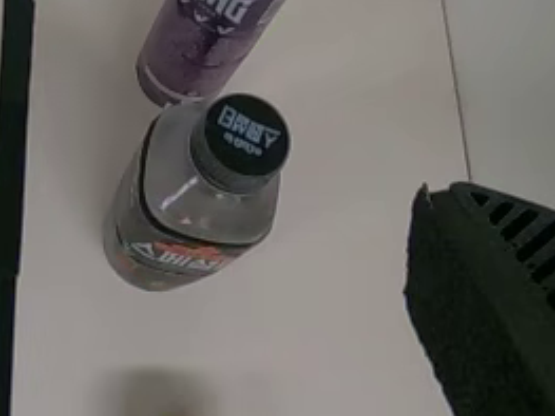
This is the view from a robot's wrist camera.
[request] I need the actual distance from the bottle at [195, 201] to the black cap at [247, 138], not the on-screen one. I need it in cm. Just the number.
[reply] 4
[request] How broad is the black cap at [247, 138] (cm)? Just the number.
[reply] 4
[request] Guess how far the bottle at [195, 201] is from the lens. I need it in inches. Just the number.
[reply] 14
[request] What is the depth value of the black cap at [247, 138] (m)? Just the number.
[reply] 0.35
